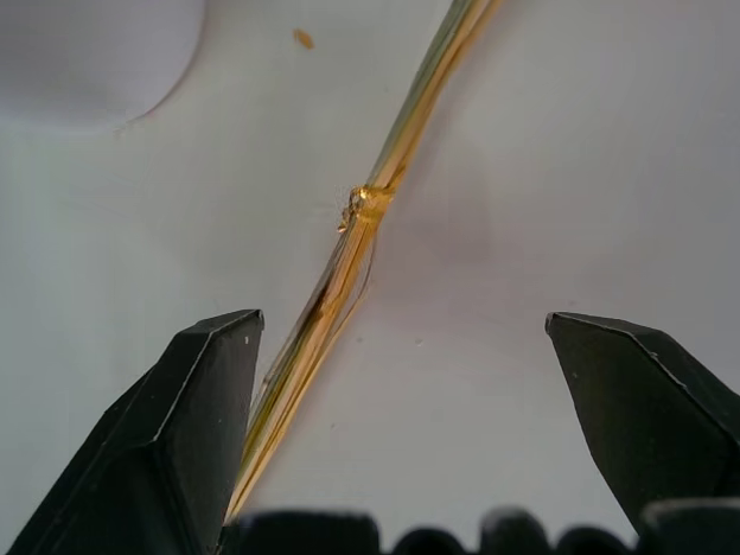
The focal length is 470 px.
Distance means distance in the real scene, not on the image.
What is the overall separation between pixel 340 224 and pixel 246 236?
0.029 meters

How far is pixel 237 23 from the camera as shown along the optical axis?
0.425 ft

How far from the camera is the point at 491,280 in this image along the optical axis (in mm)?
126

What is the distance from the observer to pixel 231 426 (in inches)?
3.19

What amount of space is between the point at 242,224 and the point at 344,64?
5.3cm

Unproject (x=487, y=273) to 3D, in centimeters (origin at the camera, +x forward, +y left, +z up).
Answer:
(12.6, -3.2, 0.1)

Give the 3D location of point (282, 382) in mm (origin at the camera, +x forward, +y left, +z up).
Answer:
(138, 26, -31)

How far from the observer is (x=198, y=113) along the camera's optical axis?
0.442 ft

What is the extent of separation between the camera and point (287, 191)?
0.434 ft

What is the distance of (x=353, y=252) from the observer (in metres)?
0.129

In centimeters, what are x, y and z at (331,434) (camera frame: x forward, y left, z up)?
(14.0, 1.2, -4.7)

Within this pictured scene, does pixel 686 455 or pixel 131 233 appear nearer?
pixel 686 455

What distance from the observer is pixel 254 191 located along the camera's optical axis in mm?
134

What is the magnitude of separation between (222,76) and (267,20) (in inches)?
0.78

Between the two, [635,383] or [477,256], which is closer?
[635,383]

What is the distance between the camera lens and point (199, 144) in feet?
0.445

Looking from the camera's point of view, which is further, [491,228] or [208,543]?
[491,228]

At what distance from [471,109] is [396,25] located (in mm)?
29

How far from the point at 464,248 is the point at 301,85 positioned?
6.3 centimetres

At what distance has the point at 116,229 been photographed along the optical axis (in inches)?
5.59

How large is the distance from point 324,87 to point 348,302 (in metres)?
0.060
